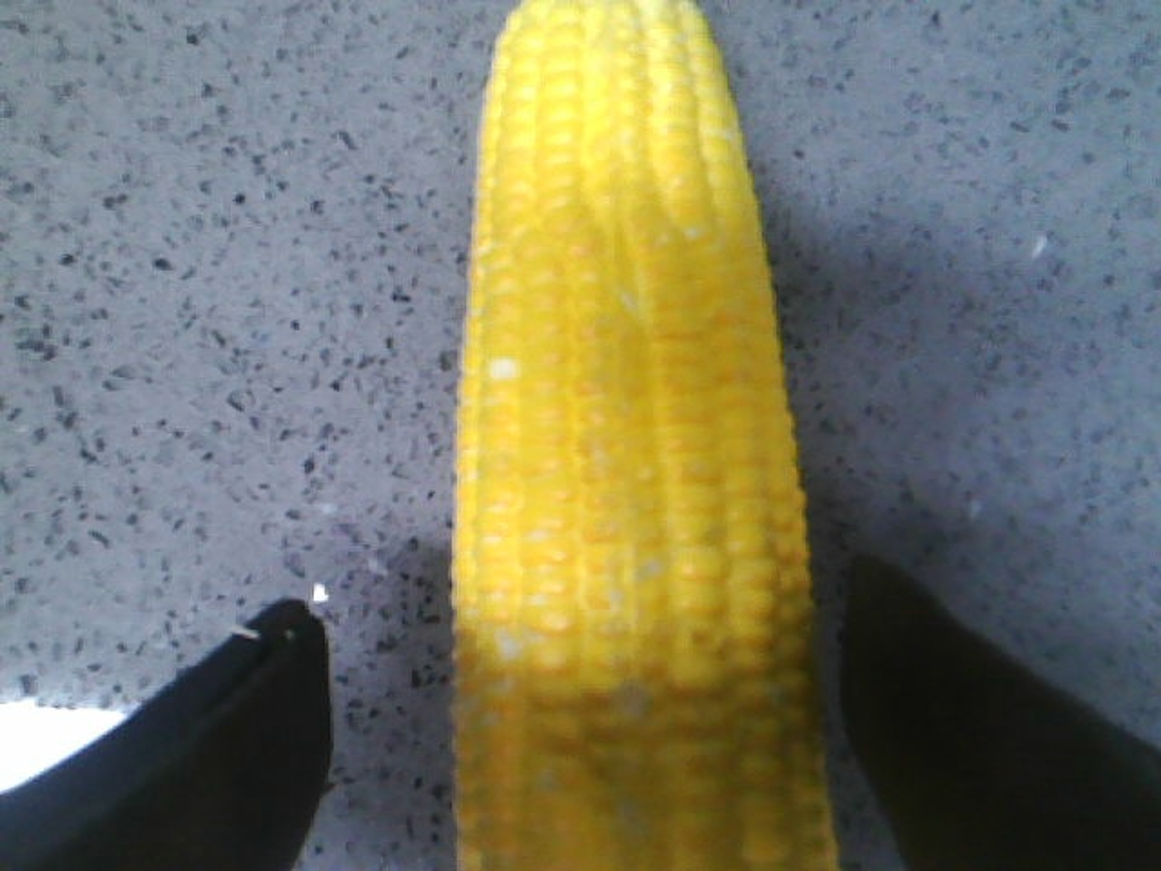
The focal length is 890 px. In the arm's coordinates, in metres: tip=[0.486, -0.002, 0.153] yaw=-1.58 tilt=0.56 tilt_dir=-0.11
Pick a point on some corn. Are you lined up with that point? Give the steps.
Corn: pixel (639, 730)
Going straight down, the gripper lands at: (597, 659)
Offset right in the picture ~ 0.004 m
Offset up in the picture ~ -0.008 m
Picture right, in the arm's axes = (cos(yaw), sin(yaw)) = (cos(-1.58), sin(-1.58)) = (-0.009, -1.000)
Picture up, in the arm's axes = (-sin(yaw), cos(yaw)) = (1.000, -0.009)
Move = offset right * picture right + offset up * picture up = 0.004 * (-0.009, -1.000) + (-0.008) * (1.000, -0.009) = (-0.008, -0.004) m
Target = tip + move = (0.486, -0.002) + (-0.008, -0.004) = (0.478, -0.006) m
Length of the move = sqrt((-0.008)**2 + (-0.004)**2) = 0.009 m
Lined up (within 0.02 m)? 0.009 < 0.02, so yes
